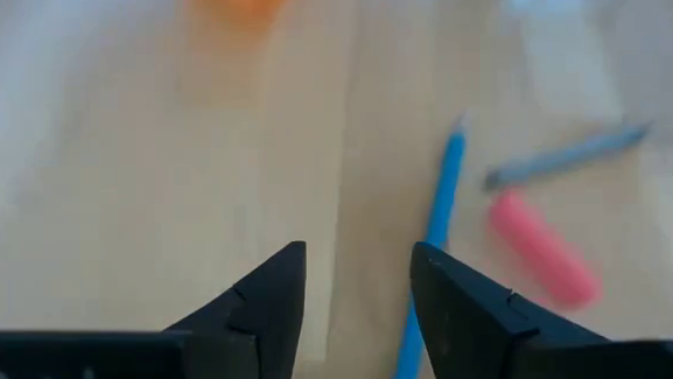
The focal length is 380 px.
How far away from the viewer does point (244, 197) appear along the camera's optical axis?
0.530ft

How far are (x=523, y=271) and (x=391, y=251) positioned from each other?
0.172 ft

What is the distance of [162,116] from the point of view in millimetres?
180

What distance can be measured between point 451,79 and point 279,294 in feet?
0.532

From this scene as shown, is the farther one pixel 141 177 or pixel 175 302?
pixel 141 177

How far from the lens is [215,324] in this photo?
0.060 meters

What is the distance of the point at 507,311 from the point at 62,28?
0.834ft

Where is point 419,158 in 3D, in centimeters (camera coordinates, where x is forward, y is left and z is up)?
(17.3, -3.8, 1.4)

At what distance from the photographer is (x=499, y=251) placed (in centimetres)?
15.4

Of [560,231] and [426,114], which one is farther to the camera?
[426,114]

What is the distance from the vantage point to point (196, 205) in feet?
0.522

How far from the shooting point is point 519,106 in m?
0.189

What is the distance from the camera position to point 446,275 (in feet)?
0.262

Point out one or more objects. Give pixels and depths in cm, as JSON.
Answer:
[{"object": "thin blue pen", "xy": [444, 191], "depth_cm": 16.5}]

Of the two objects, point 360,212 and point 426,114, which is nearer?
point 360,212

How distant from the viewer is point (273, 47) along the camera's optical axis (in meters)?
0.203

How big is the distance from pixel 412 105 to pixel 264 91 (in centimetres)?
7.4

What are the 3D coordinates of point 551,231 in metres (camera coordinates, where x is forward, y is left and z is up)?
(0.159, -0.089, -0.018)
